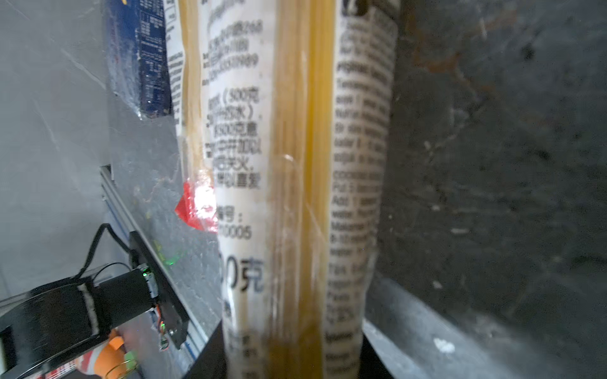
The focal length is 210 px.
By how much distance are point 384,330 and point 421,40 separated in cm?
13.1

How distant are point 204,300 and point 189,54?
23.7 cm

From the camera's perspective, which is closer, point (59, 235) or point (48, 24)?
point (48, 24)

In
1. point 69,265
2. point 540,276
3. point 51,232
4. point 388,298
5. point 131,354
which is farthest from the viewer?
point 131,354

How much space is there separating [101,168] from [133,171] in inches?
9.24

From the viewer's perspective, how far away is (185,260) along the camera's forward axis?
0.267m

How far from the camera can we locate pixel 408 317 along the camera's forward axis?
0.347 feet

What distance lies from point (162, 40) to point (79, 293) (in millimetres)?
296

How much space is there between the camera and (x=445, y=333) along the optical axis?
9.6 cm

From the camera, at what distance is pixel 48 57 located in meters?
0.364

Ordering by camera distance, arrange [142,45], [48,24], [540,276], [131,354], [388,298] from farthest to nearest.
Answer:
[131,354]
[48,24]
[142,45]
[388,298]
[540,276]

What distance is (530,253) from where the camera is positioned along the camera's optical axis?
0.249ft

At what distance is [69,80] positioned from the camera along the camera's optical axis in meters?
0.394

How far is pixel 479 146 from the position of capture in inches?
3.14

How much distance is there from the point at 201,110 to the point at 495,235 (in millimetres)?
150

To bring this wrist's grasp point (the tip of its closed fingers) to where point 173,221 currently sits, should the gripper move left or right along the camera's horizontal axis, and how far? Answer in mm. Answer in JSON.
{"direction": "left", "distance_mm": 150}

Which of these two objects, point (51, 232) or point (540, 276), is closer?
point (540, 276)

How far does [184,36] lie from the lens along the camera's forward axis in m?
0.123

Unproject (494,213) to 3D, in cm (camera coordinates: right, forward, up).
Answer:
(7.6, 8.0, -0.8)

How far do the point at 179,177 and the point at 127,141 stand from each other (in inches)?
6.79

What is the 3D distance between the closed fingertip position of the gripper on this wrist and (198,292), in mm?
210

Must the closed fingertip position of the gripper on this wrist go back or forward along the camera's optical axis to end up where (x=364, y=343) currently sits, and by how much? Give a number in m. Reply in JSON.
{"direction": "back", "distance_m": 0.027}

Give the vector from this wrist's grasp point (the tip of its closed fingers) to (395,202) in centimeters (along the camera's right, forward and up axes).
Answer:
(5.0, 0.7, 4.5)

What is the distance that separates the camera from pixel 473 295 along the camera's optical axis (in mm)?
88

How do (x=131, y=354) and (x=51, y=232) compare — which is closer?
(x=51, y=232)

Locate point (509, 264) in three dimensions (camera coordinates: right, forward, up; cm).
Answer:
(8.1, 7.9, -2.6)

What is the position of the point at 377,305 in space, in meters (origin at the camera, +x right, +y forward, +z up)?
(0.046, 0.115, -0.059)
